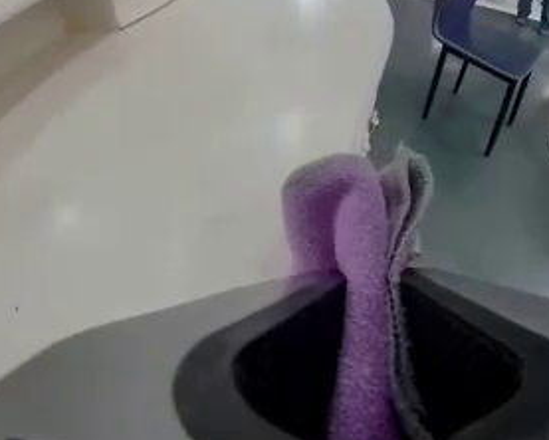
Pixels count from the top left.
Q: Please give distance of the cloth @ 351,264 from the white tabletop @ 131,187. A rough figure will do.
A: 0.15 metres
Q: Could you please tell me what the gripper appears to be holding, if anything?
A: A purple and grey cloth
Q: Can you tell if the white tabletop @ 131,187 is more than 0.083 metres away from the camera?
A: yes
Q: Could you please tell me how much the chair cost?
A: I'm sorry, but the chair's price can't be told from the photo.
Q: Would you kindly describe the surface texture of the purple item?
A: Soft and fuzzy
Q: Less than 0.3 metres between the lens and the spot at 359,133?
A: yes
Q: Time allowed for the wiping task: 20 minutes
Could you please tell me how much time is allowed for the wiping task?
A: 20 minutes
Q: What's the front-to-back distance from the cloth @ 351,264 to the spot at 448,262, relative to the camera? A rough figure will do.
A: 0.80 metres
